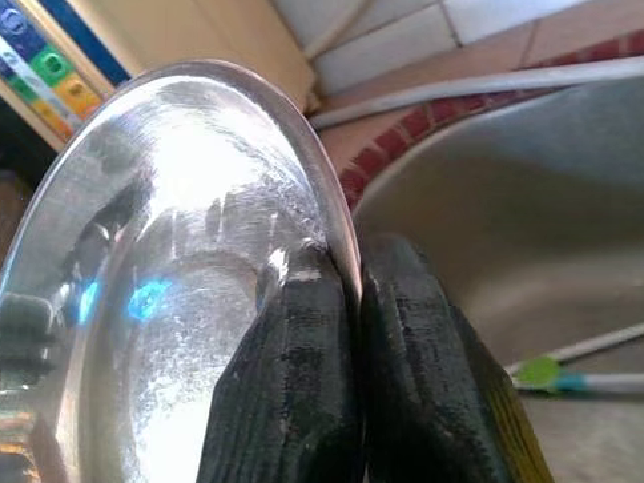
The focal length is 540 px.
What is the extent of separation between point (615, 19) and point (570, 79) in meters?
0.055

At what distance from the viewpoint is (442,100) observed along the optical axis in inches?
13.36

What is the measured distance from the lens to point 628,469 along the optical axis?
0.916 ft

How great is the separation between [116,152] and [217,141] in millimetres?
48

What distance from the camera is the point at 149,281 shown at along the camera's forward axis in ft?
0.584

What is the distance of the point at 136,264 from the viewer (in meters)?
0.184

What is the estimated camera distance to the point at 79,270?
194 millimetres

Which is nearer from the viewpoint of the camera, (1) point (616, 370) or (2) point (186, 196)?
(2) point (186, 196)

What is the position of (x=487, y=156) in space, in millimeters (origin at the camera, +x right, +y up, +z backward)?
(103, 53, -328)

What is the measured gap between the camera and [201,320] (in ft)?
0.512

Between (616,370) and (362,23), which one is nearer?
(616,370)

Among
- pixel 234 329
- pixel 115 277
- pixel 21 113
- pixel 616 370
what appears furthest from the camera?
pixel 21 113

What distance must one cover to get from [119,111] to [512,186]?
25.3cm

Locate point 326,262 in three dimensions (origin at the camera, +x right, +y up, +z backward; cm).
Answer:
(0.1, -0.3, -8.5)

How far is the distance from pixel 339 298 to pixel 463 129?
0.906 ft

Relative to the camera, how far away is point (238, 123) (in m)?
0.133

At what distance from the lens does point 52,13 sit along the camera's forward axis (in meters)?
0.293

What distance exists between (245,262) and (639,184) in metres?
0.256

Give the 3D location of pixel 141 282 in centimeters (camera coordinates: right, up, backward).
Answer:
(-6.2, -1.4, -18.1)

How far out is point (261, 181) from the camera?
139 millimetres

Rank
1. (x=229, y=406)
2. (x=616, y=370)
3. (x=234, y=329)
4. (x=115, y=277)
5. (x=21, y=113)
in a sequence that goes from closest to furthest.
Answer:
1. (x=229, y=406)
2. (x=234, y=329)
3. (x=115, y=277)
4. (x=616, y=370)
5. (x=21, y=113)

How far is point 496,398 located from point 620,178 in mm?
290

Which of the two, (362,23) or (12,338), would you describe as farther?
(362,23)
